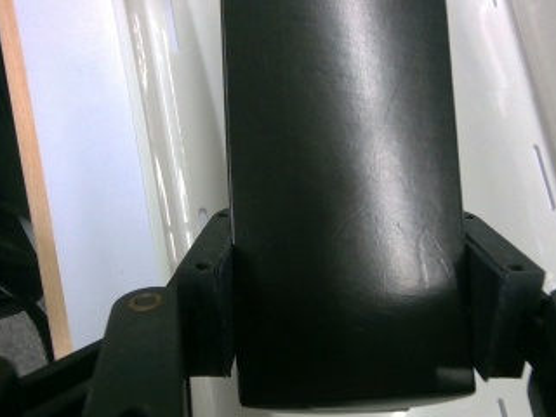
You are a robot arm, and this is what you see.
### Which of the block near <343, 131> and the tray near <169, 131> is the camera farther from?
a. the tray
b. the block
a.

### Tell me whether point <68, 296> is closer to the camera than point <339, 115>.
a. No
b. Yes
a.

### Which has the lower depth value, point <315, 21> or point <532, 145>?
a. point <315, 21>
b. point <532, 145>
a.

### Check whether the distance from the camera to point <318, 65> exceeds 0.2m.
a. No
b. Yes
a.

### Check whether the distance from the camera to point <480, 231> is below 0.1m.
a. No
b. Yes
b.

### So how far away from us is point <211, 348> in this picture?
a. 0.049m
b. 0.077m
c. 0.121m
d. 0.189m
b.

### What is the Euclidean distance between the block near <343, 131> and the tray near <169, 131>?
a. 0.183m
b. 0.124m
b.

